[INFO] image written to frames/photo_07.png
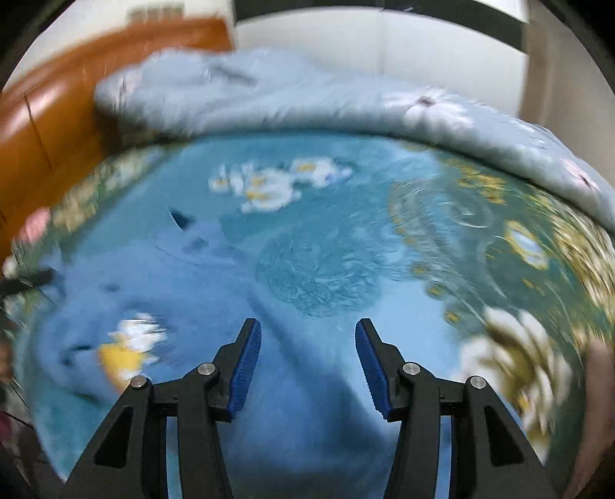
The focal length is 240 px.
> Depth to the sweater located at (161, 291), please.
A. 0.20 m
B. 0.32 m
A
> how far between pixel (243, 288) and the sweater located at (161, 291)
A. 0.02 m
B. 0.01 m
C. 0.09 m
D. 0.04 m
C
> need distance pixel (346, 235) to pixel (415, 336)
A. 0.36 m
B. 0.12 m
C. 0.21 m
B
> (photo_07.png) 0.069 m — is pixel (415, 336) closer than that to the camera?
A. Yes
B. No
B
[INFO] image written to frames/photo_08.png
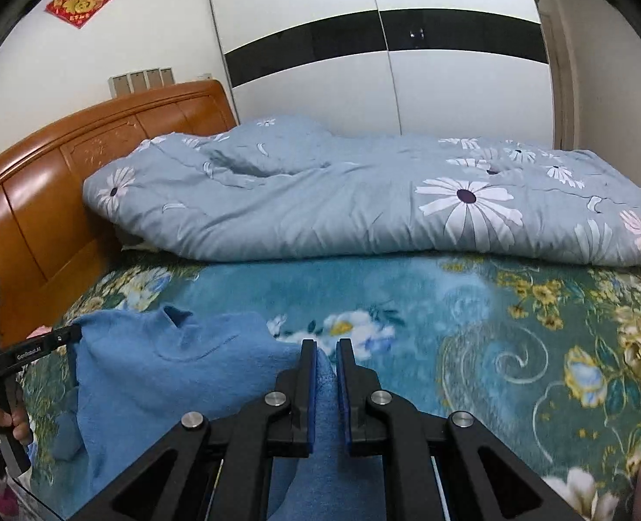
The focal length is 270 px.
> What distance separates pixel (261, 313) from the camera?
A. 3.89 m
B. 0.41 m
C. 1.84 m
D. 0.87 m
B
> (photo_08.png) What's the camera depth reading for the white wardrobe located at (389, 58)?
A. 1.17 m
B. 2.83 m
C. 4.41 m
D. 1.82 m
A
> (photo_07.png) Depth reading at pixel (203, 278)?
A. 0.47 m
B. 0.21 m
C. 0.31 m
B
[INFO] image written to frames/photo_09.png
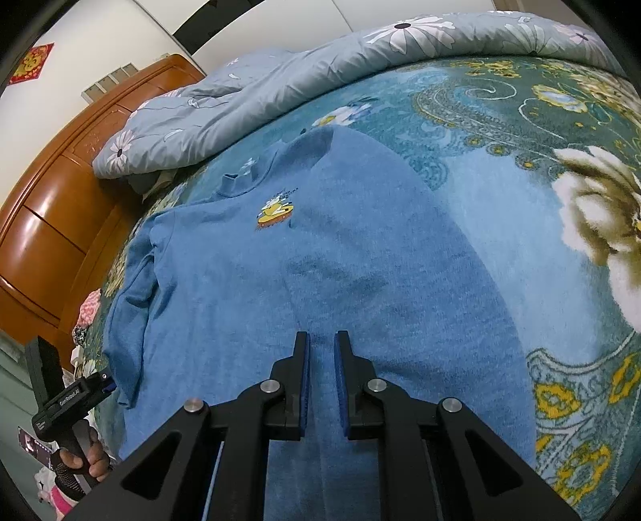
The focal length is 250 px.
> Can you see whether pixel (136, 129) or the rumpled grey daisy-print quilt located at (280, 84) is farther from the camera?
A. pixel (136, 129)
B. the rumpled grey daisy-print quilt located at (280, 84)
A
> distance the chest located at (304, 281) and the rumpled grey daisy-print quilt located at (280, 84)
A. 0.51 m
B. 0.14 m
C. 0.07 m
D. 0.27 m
A
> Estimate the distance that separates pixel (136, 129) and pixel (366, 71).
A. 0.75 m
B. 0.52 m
A
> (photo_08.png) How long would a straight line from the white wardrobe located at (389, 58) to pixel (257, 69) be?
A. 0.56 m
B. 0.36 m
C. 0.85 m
C
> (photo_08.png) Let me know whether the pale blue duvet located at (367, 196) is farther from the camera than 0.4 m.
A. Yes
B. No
A
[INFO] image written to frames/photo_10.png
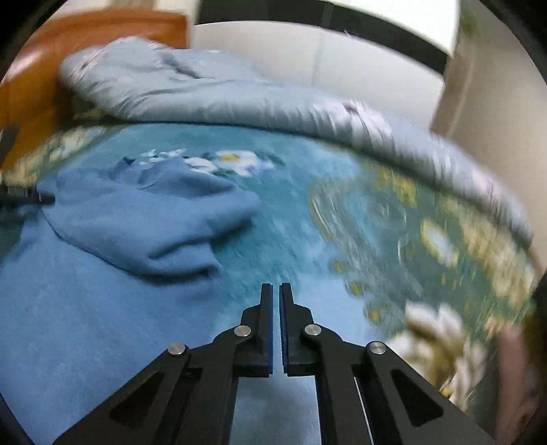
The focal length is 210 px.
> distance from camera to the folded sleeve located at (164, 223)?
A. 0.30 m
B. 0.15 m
B
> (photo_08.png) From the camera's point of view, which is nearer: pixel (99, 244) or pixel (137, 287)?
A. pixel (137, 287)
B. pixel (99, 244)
A
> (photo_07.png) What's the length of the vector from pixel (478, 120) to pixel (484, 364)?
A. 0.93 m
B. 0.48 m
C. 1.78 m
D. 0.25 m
B
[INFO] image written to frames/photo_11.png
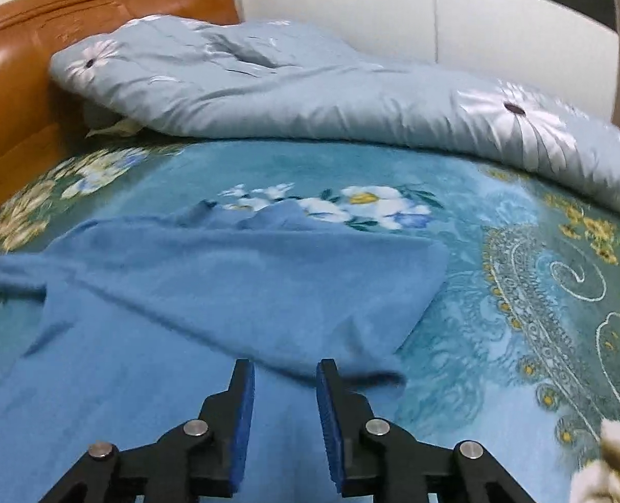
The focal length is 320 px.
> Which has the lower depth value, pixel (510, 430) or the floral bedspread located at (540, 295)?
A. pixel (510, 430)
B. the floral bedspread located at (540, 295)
A
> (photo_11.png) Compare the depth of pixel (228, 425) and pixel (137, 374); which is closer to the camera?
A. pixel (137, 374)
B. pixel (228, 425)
B
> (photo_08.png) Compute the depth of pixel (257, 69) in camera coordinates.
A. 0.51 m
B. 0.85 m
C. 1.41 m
C
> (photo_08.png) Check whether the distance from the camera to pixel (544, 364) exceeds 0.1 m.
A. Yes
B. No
A
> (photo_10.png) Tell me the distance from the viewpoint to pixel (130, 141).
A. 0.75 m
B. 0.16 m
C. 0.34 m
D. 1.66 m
C
